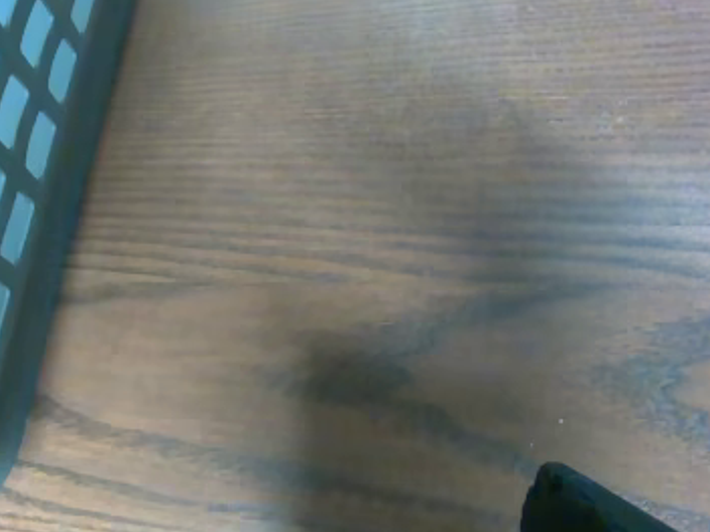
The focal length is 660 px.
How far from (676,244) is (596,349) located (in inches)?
1.81

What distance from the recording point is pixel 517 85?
0.27 meters

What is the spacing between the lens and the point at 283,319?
247mm

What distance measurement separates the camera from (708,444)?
216 mm

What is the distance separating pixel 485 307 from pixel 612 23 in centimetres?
12.9

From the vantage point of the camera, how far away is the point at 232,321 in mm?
248

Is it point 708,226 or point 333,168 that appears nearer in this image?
point 708,226

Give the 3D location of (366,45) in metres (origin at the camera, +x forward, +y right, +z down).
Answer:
(0.290, 0.004, -0.096)

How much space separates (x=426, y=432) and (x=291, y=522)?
0.06m

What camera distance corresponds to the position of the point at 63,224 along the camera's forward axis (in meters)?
0.26

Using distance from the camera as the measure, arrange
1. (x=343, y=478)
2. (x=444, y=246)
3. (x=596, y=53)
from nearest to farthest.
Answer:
(x=343, y=478) < (x=444, y=246) < (x=596, y=53)

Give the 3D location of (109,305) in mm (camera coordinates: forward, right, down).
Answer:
(258, -101, 16)

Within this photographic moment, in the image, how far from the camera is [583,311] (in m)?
0.23

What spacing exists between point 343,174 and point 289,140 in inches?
1.17

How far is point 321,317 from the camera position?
245mm

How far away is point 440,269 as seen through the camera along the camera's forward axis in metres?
0.25

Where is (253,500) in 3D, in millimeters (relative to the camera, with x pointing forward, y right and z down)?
(223, -35, 81)

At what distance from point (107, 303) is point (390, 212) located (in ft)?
0.39

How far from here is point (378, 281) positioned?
248 mm

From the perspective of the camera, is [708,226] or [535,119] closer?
[708,226]

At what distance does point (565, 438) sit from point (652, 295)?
5.6 cm

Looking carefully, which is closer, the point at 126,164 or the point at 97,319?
the point at 97,319

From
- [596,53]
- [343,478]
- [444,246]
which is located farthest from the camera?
[596,53]
